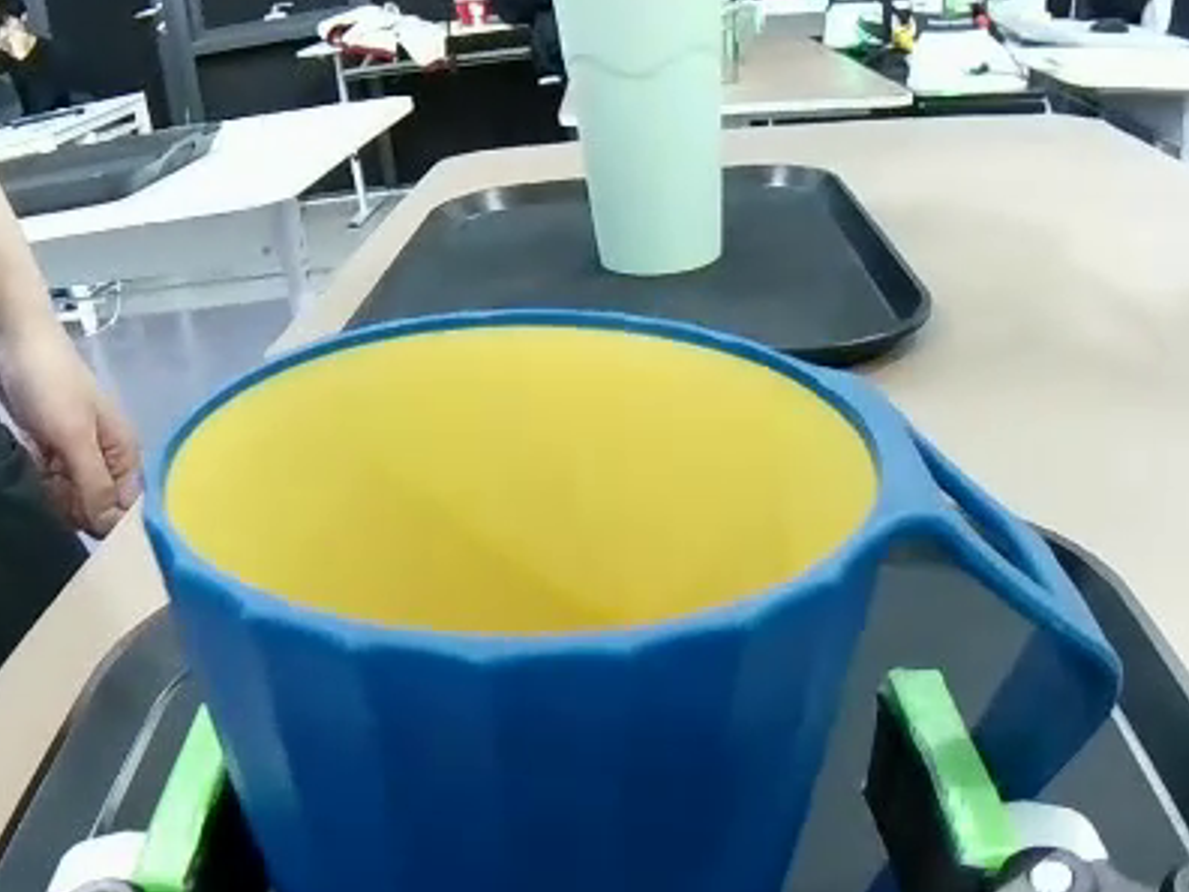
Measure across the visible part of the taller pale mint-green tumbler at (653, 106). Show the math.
Actual size ≈ 7.2 cm
Opposite edges: (576, 111), (720, 103)
Apparent size = √((720 − 576)² + (111 − 103)²) = 144 px
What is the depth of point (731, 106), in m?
1.688
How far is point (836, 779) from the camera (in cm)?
21.7
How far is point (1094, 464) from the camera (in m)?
0.331
